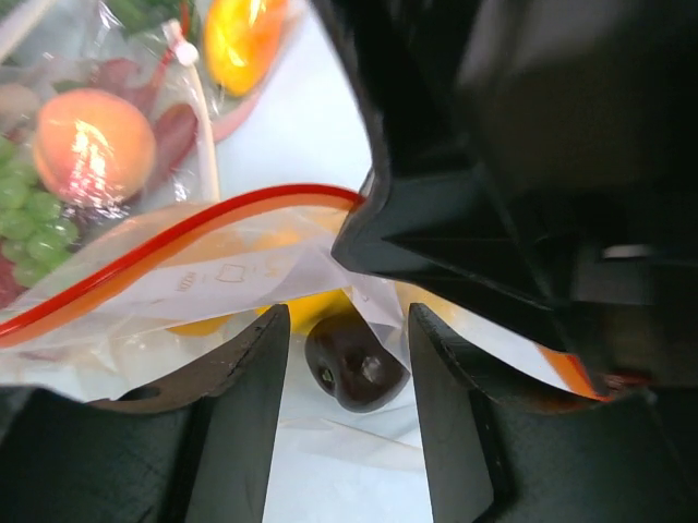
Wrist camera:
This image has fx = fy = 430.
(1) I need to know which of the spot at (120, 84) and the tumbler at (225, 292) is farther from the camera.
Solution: Not in frame.
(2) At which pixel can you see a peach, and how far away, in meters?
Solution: (94, 143), 0.270 m
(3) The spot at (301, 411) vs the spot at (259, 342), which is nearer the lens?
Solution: The spot at (259, 342).
